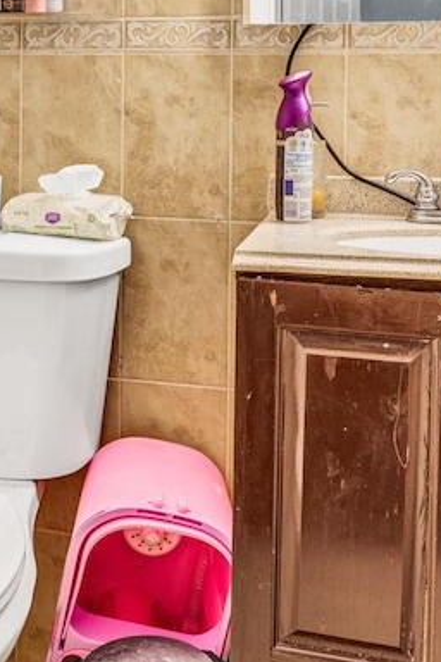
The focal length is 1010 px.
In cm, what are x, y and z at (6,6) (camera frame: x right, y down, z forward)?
(-37, -57, 168)

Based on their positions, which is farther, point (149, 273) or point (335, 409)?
point (149, 273)

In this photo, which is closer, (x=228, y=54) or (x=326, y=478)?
(x=326, y=478)

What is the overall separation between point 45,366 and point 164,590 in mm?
497

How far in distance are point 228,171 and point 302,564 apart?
68 cm

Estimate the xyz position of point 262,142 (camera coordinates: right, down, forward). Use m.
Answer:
(0.07, -0.33, 1.74)

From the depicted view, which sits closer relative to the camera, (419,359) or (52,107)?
(419,359)

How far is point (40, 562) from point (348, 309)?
0.95 metres

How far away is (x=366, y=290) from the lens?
1315 mm

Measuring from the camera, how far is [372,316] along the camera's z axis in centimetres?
132

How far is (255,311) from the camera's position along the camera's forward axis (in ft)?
4.40

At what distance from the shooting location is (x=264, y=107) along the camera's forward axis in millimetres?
1729

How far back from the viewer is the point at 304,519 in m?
1.39

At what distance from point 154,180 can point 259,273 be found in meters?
0.52

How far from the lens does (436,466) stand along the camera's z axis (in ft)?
4.43

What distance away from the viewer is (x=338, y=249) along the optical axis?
1.40m

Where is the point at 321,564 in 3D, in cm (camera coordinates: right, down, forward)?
(12, 29, 140)

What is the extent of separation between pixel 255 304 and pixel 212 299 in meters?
0.49

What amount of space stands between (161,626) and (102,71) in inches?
39.0

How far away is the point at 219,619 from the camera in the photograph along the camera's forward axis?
1.81 metres

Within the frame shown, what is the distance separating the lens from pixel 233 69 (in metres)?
1.72
